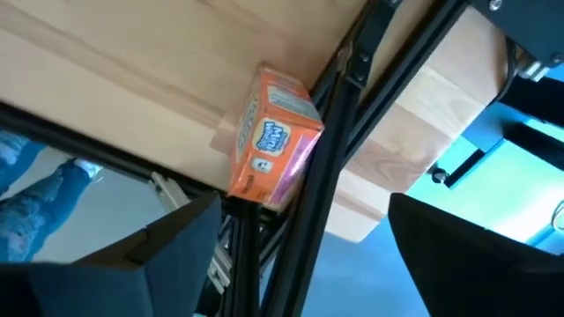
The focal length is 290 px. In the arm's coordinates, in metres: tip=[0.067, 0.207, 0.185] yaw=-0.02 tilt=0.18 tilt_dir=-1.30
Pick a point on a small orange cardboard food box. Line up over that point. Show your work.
Small orange cardboard food box: at (270, 141)
Where the gripper would land: (291, 124)
Offset right in the picture ≈ -0.014 m
Offset up in the picture ≈ -0.010 m
Picture right, in the arm's axes = (cos(yaw), sin(yaw)) = (cos(-0.02), sin(-0.02)) = (1.000, -0.020)
Picture up, in the arm's axes = (-sin(yaw), cos(yaw)) = (0.020, 1.000)
Move = offset right × picture right + offset up × picture up = -0.014 × (1.000, -0.020) + (-0.010) × (0.020, 1.000) = (-0.014, -0.010) m
New position = tip + move = (0.067, 0.207) + (-0.014, -0.010) = (0.053, 0.197) m
Length of the move = √((-0.014)² + (-0.010)²) = 0.017 m
Lined up before the move (within 0.02 m)? 0.017 < 0.02, so yes
